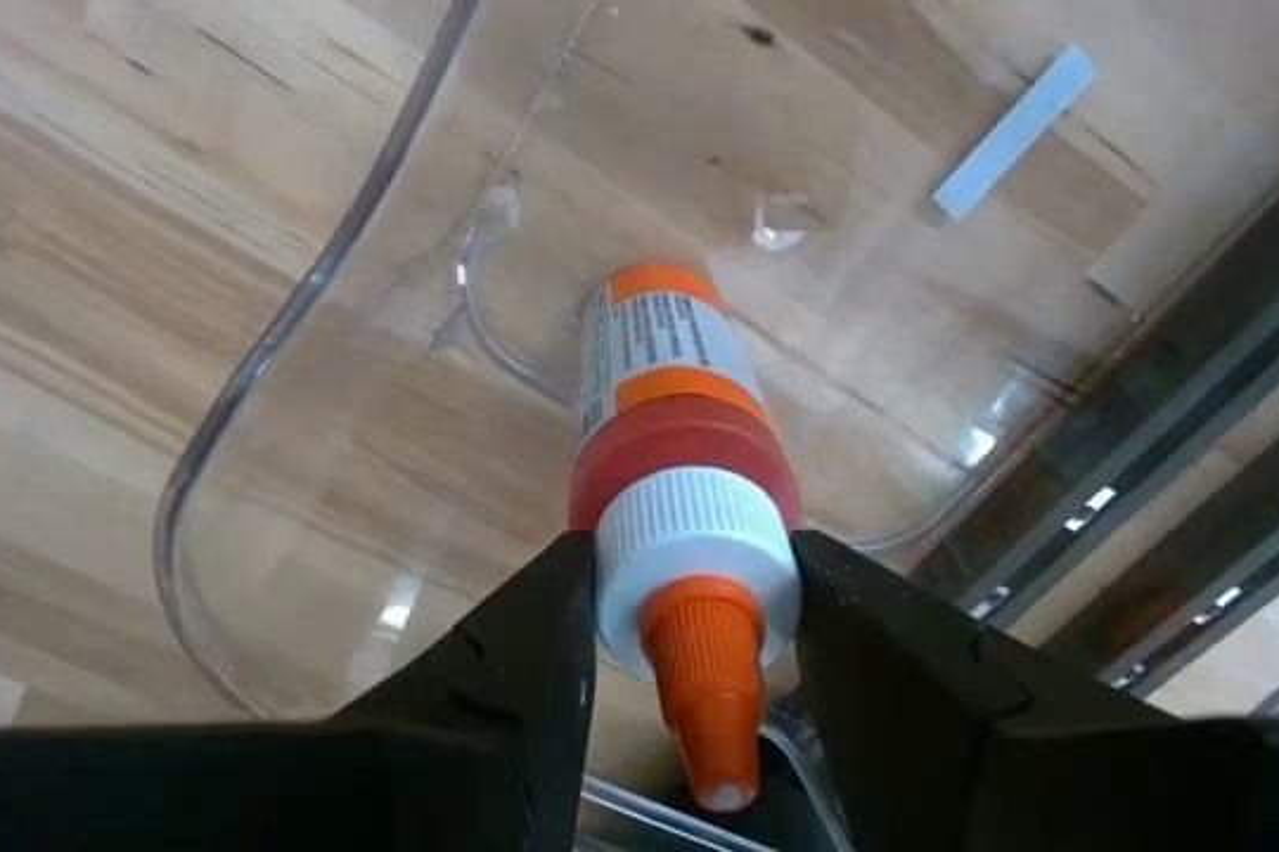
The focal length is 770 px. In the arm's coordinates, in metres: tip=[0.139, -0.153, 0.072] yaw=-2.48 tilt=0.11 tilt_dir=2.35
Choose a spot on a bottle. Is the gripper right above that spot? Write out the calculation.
Bottle: pixel (666, 427)
Spot straight below the gripper: (706, 558)
Gap right in the picture ~ -0.006 m
Gap up in the picture ~ 0.018 m
Picture right, in the arm's axes = (cos(yaw), sin(yaw)) = (cos(-2.48), sin(-2.48)) = (-0.789, -0.614)
Picture up, in the arm's axes = (-sin(yaw), cos(yaw)) = (0.614, -0.789)
Move = gap right * picture right + gap up * picture up = -0.006 * (-0.789, -0.614) + 0.018 * (0.614, -0.789) = (0.016, -0.011) m
Goal = tip + move = (0.139, -0.153) + (0.016, -0.011) = (0.155, -0.164) m
Distance to move = sqrt(0.016**2 + (-0.011)**2) = 0.019 m
Lined up (within 0.02 m)? 0.019 < 0.02, so yes
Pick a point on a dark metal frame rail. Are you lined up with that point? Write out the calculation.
Dark metal frame rail: pixel (1178, 436)
Spot straight below the gripper: (706, 558)
Gap right in the picture ~ 0.122 m
Gap up in the picture ~ -0.019 m, ignoring height (the point only appears above the landing spot because of the viewpoint)
Picture right, in the arm's axes = (cos(yaw), sin(yaw)) = (cos(-2.48), sin(-2.48)) = (-0.789, -0.614)
Picture up, in the arm's axes = (-sin(yaw), cos(yaw)) = (0.614, -0.789)
Move = gap right * picture right + gap up * picture up = 0.122 * (-0.789, -0.614) + (-0.019) * (0.614, -0.789) = (-0.108, -0.060) m
Goal = tip + move = (0.139, -0.153) + (-0.108, -0.060) = (0.031, -0.213) m
Distance to move = sqrt((-0.108)**2 + (-0.060)**2) = 0.124 m
Lined up (within 0.02 m)? 0.124 >= 0.02, so no
